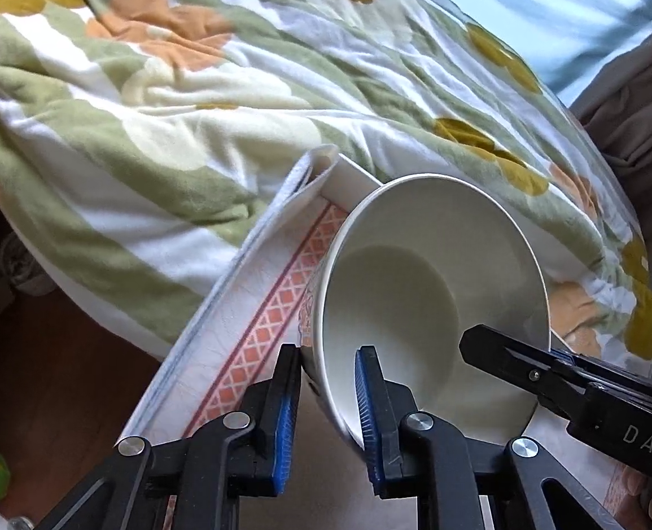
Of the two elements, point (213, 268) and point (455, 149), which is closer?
point (213, 268)

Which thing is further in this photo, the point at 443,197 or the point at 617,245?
the point at 617,245

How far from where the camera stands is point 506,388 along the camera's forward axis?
0.149 m

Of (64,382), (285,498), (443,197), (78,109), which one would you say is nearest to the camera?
(443,197)

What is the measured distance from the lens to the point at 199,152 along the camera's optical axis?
1.256 feet

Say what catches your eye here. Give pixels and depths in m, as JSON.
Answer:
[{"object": "small table", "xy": [239, 316], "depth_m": 0.189}, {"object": "white bowl", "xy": [436, 283], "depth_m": 0.177}]

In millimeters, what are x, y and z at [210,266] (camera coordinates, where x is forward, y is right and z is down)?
(408, -141, 2)

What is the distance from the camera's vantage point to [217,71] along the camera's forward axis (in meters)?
0.439

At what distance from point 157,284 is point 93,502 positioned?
0.384m

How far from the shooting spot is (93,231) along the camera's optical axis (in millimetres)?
352

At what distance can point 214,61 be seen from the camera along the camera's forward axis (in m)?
0.454

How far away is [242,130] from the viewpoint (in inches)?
15.68

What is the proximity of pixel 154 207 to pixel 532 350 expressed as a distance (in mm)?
394

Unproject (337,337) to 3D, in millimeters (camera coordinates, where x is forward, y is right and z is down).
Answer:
(156, 5, 33)

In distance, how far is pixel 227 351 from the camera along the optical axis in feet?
0.593

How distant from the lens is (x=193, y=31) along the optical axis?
483 millimetres

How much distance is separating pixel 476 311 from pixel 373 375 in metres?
0.099

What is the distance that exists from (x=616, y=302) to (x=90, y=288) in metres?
1.098
